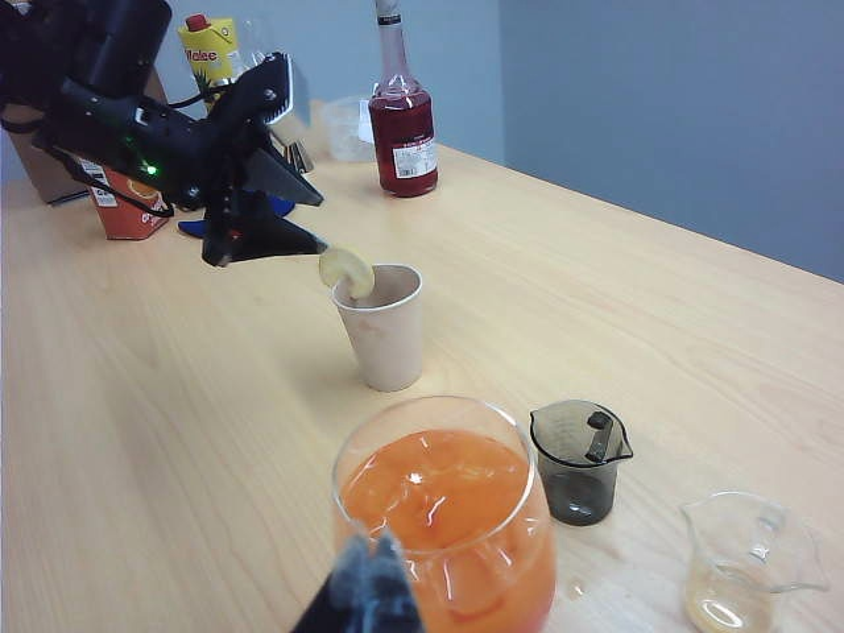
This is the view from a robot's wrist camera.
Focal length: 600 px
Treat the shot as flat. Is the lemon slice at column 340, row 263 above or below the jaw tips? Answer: above
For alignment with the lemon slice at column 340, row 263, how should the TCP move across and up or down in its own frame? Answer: 7.4 centimeters left, then 14.6 centimeters down
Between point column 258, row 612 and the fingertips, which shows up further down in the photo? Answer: point column 258, row 612
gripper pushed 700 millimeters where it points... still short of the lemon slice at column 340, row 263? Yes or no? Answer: no
